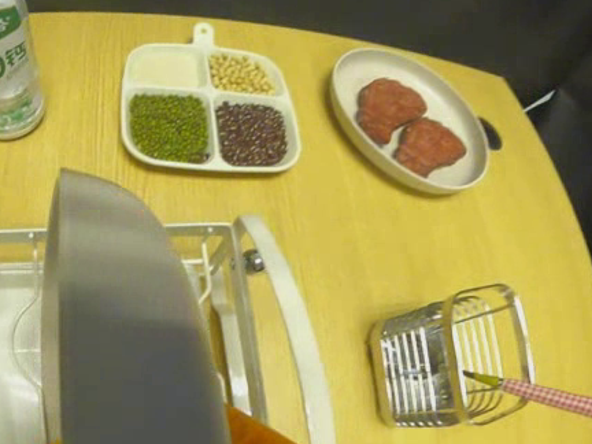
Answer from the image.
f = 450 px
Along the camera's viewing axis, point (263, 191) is 15 in out.
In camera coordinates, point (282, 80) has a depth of 17 in.
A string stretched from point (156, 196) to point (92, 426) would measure 11 in.
